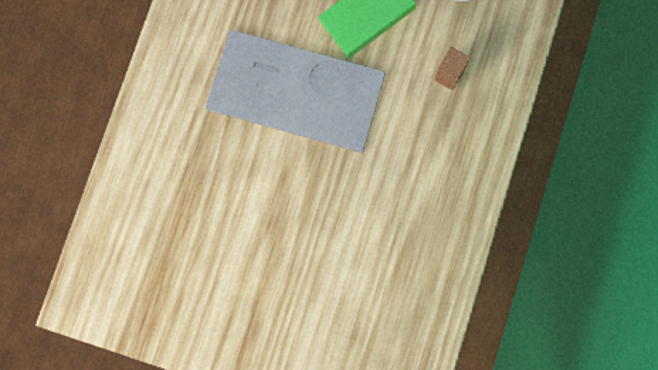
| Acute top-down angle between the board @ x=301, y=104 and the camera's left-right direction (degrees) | 16 deg |
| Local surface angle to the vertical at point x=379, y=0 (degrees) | 90 deg |
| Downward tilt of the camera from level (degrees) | 84 deg |
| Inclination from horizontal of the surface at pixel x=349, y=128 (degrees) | 0 deg |
